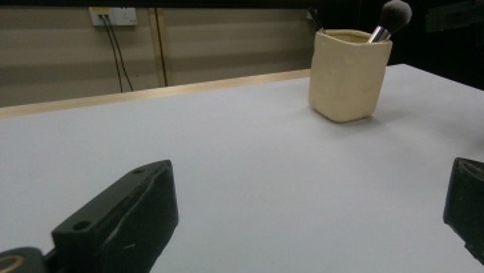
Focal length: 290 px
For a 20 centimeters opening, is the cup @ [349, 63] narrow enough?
yep

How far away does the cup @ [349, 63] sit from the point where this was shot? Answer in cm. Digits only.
34.9

